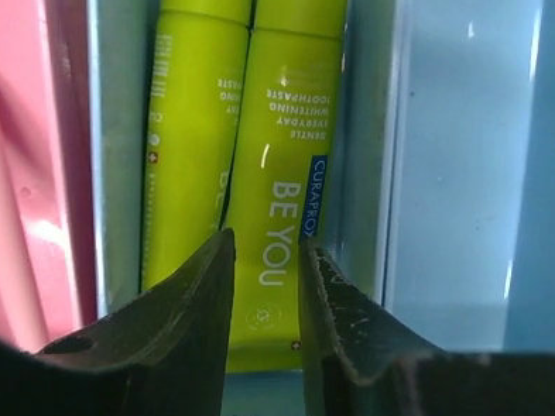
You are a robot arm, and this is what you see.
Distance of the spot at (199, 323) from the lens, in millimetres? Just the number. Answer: 104
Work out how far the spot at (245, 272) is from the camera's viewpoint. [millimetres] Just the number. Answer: 194
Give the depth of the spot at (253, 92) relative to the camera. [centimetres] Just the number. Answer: 17.4
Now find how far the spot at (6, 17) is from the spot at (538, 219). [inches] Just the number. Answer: 8.0
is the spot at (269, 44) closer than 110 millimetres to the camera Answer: No.
